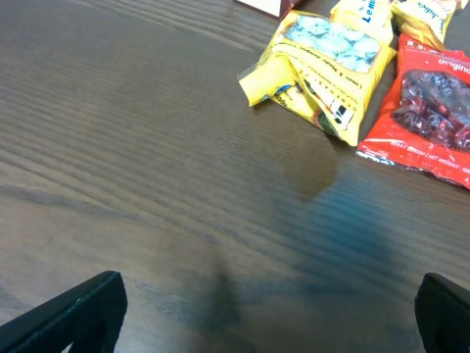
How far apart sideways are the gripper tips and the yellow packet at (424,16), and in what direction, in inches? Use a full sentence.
Taken left-right from the claw, the yellow packet at (424,16) is located 5.8 in to the right.
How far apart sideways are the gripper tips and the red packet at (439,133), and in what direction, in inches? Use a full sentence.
Taken left-right from the claw, the red packet at (439,133) is located 4.8 in to the right.
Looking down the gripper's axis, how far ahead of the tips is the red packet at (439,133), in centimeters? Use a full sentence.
Ignoring sideways offset, the red packet at (439,133) is ahead of the fingertips along the gripper's axis by 14.7 cm.
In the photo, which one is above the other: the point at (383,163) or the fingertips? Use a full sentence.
In the photo, the point at (383,163) is above the fingertips.
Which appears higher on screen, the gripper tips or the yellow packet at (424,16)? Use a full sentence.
In the frame, the yellow packet at (424,16) appears higher than the gripper tips.
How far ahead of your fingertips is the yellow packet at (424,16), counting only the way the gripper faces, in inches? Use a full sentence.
The yellow packet at (424,16) lies ahead of the gripper tips, along the gripper axis, by 10.4 in.
